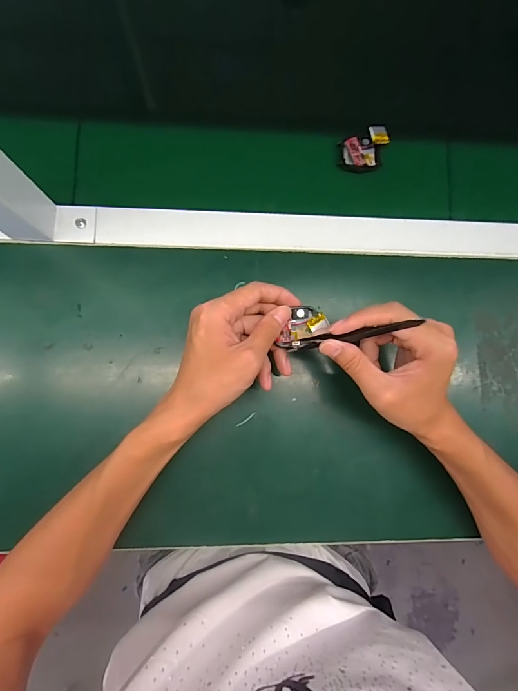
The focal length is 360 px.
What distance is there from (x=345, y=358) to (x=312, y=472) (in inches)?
5.33

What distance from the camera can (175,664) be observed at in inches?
10.97

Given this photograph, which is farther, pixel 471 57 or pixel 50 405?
pixel 471 57

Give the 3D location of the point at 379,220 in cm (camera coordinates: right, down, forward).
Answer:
(13.0, -13.4, 38.5)

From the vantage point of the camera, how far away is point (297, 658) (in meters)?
0.302

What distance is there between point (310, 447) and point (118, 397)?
0.198 meters

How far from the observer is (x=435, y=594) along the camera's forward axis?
1.048 m

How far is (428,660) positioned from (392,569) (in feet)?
2.935

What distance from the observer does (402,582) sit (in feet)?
3.458

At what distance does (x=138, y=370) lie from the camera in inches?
14.16

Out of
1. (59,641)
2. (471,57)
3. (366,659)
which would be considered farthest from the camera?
(59,641)

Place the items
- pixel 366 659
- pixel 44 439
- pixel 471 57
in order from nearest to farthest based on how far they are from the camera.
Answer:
pixel 366 659, pixel 44 439, pixel 471 57

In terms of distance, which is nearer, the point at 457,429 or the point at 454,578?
the point at 457,429

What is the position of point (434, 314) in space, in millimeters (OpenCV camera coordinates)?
(193, -34, 394)

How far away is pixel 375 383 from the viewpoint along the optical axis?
285mm

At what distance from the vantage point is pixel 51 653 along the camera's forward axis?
93.3 centimetres

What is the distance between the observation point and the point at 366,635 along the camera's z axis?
12.98 inches

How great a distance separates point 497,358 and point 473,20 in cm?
73.5

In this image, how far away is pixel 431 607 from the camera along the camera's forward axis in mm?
1052

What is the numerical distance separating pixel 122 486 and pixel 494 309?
41.5 centimetres

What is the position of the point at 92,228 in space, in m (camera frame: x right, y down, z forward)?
(-0.172, -0.120, 0.370)

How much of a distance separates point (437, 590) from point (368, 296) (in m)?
1.087

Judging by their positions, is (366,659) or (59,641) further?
(59,641)
